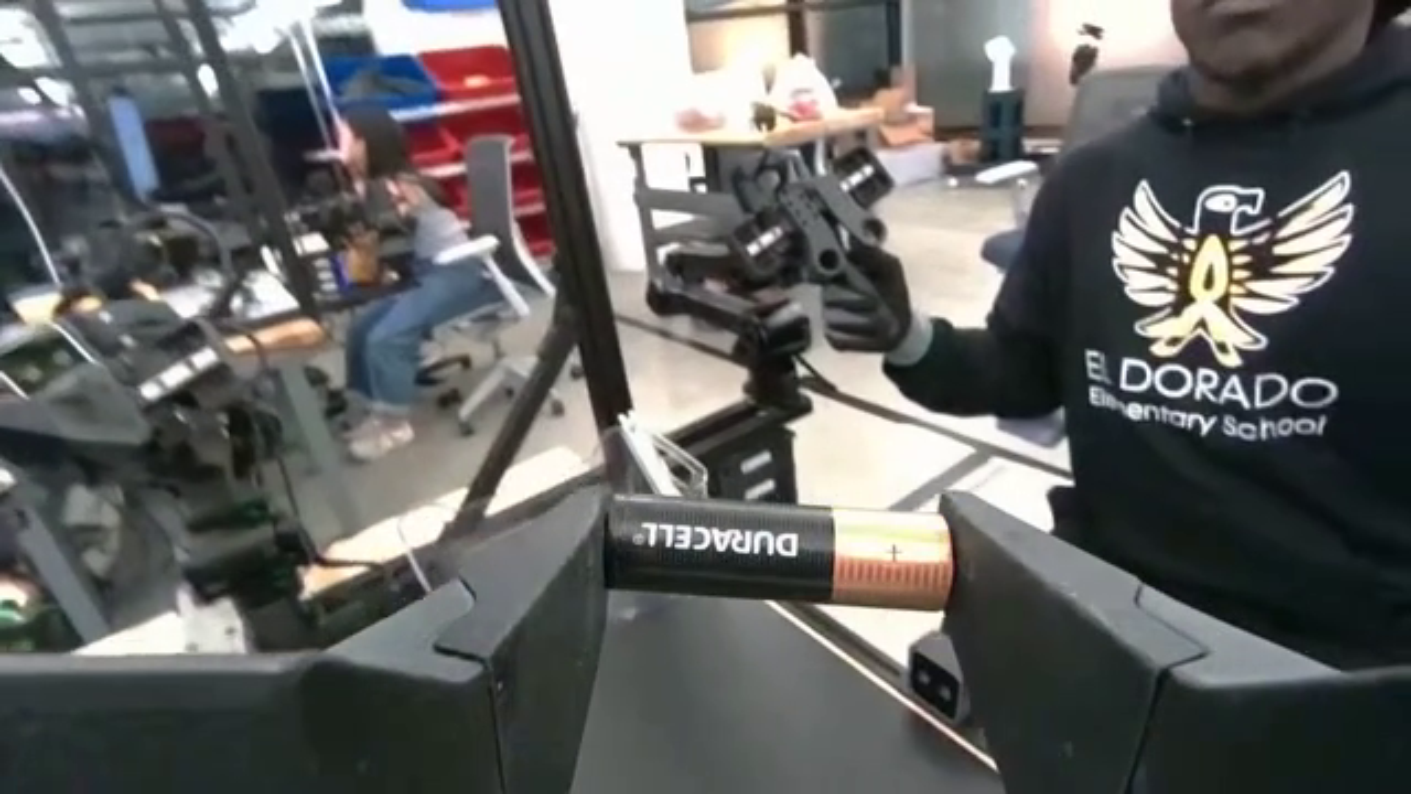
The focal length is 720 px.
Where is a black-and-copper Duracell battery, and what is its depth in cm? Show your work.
Location: (737, 550)
Edges: (776, 598), (782, 506)
Apparent span = sqrt((782 - 776)**2 + (598 - 506)**2) = 92 px
True span ~ 1.3 cm
Depth = focal length * true span / apparent span = 720 * 1.3 / 92 = 10.2 cm
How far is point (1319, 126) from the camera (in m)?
0.585
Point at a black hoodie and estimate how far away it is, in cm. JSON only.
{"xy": [1202, 305], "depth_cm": 66.0}
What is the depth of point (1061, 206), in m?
0.787
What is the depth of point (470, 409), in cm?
315.4
